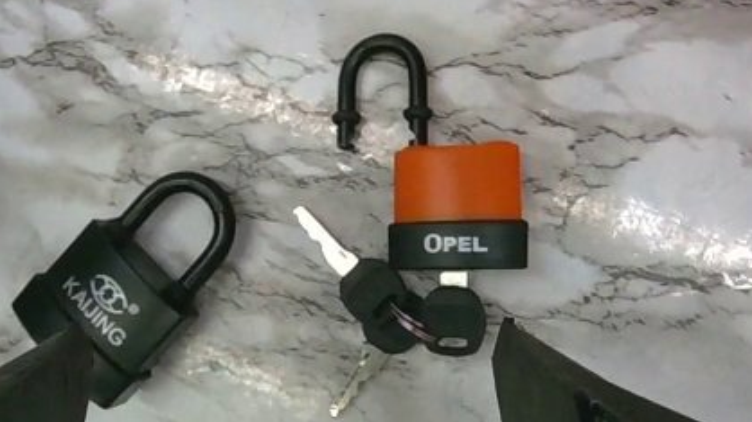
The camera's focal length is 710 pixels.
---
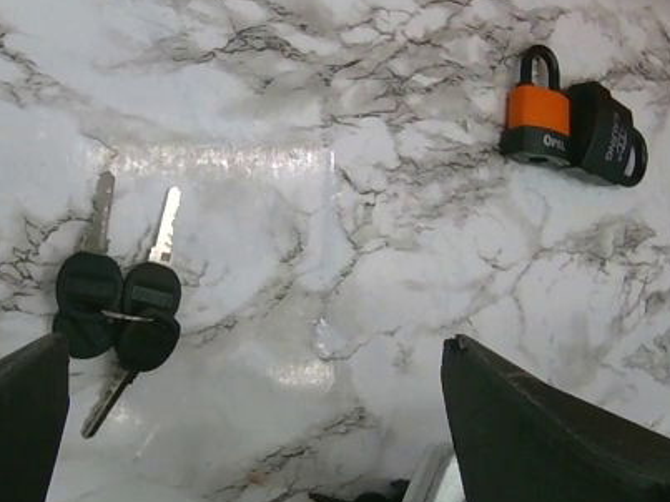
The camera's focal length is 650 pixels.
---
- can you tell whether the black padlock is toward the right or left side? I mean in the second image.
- Right.
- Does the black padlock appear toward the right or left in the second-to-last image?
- Left.
